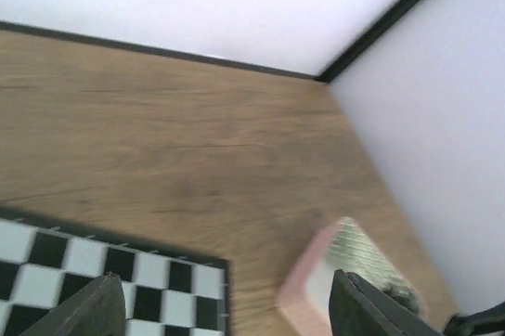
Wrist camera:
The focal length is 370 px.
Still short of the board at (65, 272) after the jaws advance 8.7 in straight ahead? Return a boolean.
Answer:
false
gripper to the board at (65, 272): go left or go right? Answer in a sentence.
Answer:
Aligning the TCP with the board at (65, 272) requires a shift to the left.
